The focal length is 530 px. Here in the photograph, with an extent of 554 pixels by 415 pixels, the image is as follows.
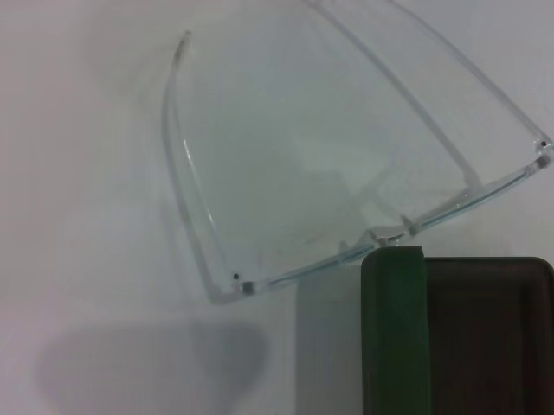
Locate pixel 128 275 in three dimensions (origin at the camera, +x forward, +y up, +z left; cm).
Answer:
(27.0, -3.4, 7.3)

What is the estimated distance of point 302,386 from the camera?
25.7cm

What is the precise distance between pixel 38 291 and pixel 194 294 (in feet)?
0.26

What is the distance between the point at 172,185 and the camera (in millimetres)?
275

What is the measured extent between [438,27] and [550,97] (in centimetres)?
6.7

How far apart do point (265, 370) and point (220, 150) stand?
11.4 cm

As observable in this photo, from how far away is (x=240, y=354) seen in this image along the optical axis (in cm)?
26.1

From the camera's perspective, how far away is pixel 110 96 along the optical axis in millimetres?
284

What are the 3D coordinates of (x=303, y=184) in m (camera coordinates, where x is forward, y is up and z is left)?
(0.272, 0.013, -0.017)

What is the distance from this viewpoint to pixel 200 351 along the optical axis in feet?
0.86

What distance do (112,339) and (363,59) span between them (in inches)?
7.63

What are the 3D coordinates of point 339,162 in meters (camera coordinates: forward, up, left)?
(0.272, 0.025, -0.035)

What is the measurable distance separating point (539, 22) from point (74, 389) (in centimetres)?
30.3

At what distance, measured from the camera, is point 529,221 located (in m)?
0.26

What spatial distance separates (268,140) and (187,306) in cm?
9.5

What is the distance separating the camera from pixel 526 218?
10.32 inches

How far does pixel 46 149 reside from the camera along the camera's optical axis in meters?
0.28

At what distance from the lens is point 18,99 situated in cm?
28.7
